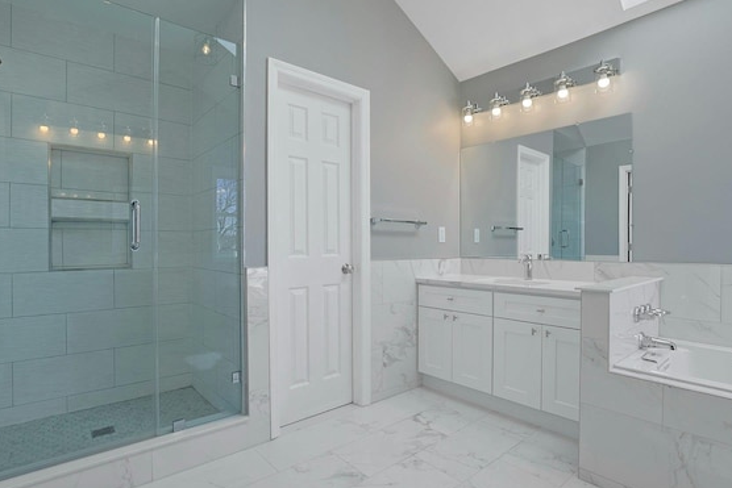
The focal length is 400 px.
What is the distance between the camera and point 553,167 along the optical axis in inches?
120

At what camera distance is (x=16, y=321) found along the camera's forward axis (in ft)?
7.42

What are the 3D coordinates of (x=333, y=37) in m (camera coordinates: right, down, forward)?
(-0.21, -1.34, 2.64)

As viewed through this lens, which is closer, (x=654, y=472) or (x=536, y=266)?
(x=654, y=472)

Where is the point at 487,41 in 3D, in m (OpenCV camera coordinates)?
(0.92, -1.54, 3.12)

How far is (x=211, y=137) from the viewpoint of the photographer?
2.47 metres

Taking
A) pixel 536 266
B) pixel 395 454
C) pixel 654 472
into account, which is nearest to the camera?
pixel 654 472

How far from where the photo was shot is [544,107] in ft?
10.1

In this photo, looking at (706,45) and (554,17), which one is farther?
(554,17)

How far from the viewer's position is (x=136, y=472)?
1831mm

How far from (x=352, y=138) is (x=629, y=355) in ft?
6.76

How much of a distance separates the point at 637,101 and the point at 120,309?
3518 mm

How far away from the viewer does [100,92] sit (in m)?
2.43

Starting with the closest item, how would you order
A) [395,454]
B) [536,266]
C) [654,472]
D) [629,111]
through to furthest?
[654,472] → [395,454] → [629,111] → [536,266]

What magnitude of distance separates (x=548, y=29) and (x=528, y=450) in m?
2.72

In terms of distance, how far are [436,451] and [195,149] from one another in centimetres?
229

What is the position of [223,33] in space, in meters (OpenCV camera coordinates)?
(-0.88, -1.30, 2.48)

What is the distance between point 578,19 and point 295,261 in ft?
8.03

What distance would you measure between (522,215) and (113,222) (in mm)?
2876

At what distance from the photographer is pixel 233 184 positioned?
229 cm

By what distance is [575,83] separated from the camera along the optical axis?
2895mm

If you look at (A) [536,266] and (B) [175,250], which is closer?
(B) [175,250]

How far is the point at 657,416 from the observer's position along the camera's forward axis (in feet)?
5.67
